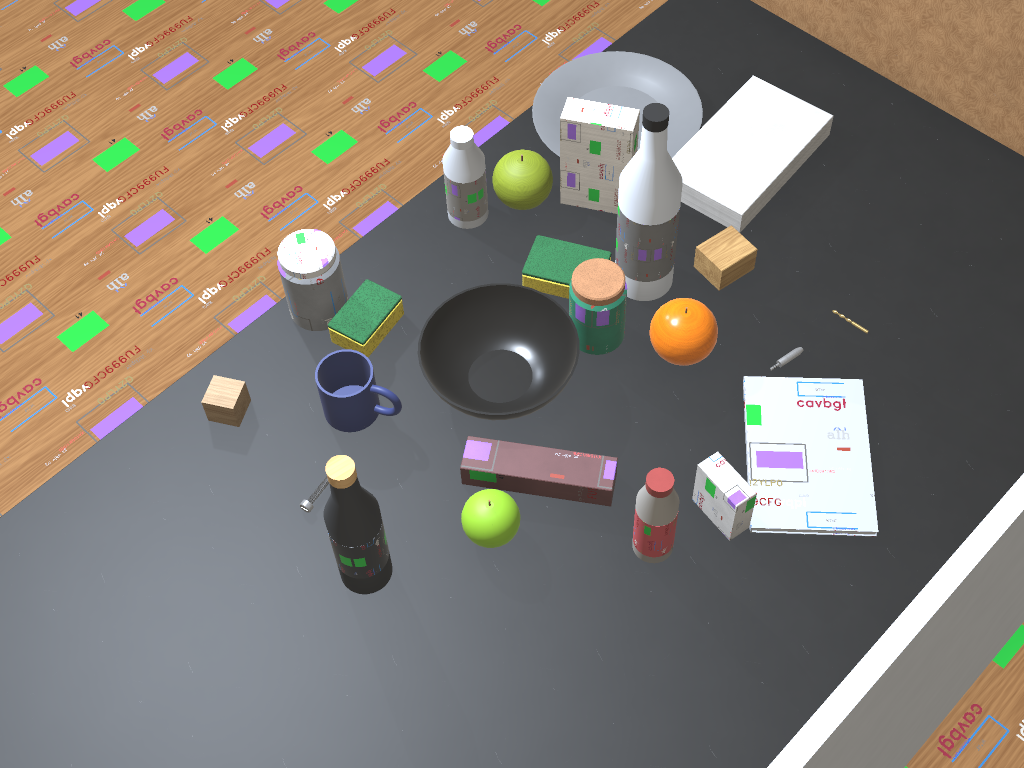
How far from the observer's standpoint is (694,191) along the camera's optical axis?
6.158 feet

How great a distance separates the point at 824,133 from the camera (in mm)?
1951

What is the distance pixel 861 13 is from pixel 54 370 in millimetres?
1608

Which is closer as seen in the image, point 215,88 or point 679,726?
point 679,726

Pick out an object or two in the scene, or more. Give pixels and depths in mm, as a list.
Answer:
- book (809, 456): 1668 mm
- jar (311, 278): 1720 mm

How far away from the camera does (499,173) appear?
6.129 ft

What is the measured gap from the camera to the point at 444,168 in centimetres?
182.2

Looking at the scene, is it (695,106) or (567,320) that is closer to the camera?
(567,320)

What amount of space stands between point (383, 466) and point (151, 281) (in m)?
1.274

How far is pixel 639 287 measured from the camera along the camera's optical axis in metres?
1.797

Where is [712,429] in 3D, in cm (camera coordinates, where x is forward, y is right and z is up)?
(170.7, 24.3, -5.5)

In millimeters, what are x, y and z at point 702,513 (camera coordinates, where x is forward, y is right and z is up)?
(1643, 222, -151)

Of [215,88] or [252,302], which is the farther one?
[215,88]

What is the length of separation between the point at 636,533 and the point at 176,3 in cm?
217.9

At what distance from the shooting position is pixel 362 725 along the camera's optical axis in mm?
1510

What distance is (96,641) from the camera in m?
1.574

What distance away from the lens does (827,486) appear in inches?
64.75

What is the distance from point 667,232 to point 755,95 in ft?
1.197
